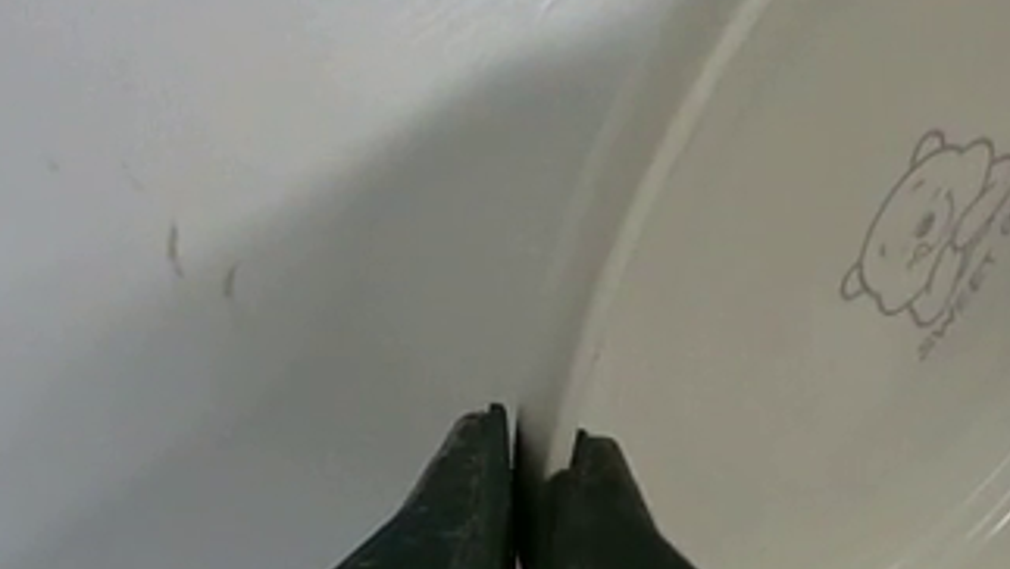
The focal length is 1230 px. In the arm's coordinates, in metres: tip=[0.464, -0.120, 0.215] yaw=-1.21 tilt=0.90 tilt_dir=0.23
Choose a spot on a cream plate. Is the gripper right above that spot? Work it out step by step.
Cream plate: at (961, 173)
Going straight down, the gripper lands at: (483, 389)
Gap right in the image ≈ 0.071 m
Gap up in the image ≈ 0.042 m
Image right, in the arm's axes = (cos(yaw), sin(yaw)) = (cos(-1.21), sin(-1.21)) = (0.353, -0.936)
Image up, in the arm's axes = (-sin(yaw), cos(yaw)) = (0.936, 0.353)
Move = gap right * image right + gap up * image up = 0.071 * (0.353, -0.936) + 0.042 * (0.936, 0.353) = (0.064, -0.052) m
Goal = tip + move = (0.464, -0.120) + (0.064, -0.052) = (0.528, -0.172) m
Length of the move = sqrt(0.064^2 + (-0.052)^2) = 0.082 m
Lined up (within 0.02 m)? 0.082 >= 0.02, so no
